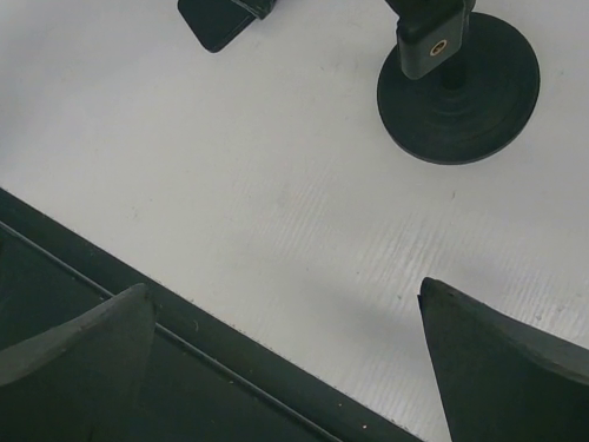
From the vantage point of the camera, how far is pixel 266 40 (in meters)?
0.40

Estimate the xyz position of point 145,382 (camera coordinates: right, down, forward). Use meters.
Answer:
(-0.128, 0.139, 0.389)

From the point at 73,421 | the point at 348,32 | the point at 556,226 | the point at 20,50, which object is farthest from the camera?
the point at 20,50

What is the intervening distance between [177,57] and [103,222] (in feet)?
0.55

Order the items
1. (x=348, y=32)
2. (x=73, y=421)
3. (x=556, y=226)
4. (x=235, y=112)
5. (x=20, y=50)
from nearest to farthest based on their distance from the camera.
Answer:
(x=73, y=421) < (x=556, y=226) < (x=348, y=32) < (x=235, y=112) < (x=20, y=50)

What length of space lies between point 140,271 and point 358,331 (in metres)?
0.20

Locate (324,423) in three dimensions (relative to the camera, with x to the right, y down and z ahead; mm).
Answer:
(22, 152, 340)

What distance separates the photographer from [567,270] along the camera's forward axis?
0.30 metres

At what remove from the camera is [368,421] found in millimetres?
329

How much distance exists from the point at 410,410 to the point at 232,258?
0.18 m

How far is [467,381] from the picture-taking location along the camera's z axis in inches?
4.31

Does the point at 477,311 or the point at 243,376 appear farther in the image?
the point at 243,376

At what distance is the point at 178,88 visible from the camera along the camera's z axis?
422 mm

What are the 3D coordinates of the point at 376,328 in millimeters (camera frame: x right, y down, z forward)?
(60, 79, 335)

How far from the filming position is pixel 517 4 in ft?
1.09

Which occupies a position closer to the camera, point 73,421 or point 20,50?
point 73,421

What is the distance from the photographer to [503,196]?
0.32 meters

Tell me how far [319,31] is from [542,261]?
0.804 ft

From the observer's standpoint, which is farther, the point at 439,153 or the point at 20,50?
the point at 20,50

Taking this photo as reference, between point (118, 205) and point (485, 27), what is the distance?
33.9 centimetres

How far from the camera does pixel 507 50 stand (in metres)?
0.32

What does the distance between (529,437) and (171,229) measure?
35.8cm

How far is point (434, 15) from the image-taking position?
6.39 inches
